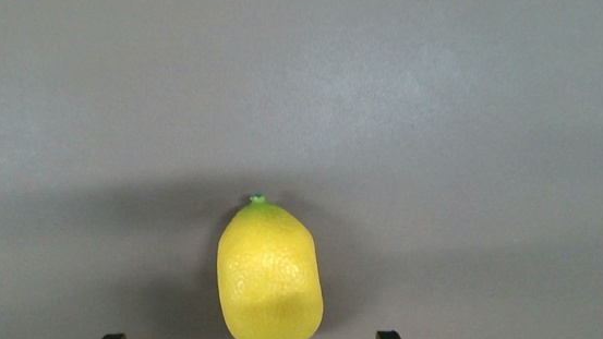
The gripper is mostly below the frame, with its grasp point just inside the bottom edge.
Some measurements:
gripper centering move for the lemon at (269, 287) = Right: 0.6 centimeters, up: 0.2 centimeters
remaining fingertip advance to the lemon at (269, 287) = 5.0 centimeters
